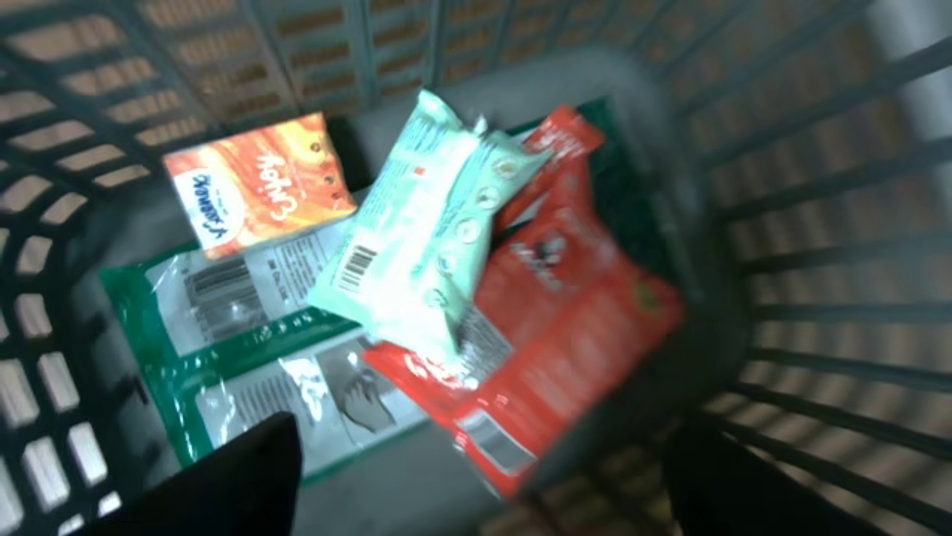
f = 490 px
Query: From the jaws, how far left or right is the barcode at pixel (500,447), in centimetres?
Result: Right 1.1 cm.
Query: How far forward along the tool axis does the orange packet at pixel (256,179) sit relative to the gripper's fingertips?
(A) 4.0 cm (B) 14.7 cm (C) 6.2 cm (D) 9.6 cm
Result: B
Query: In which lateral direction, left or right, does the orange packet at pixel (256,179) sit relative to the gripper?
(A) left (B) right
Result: A
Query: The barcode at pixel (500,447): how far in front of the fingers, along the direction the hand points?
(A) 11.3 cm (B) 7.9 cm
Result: A
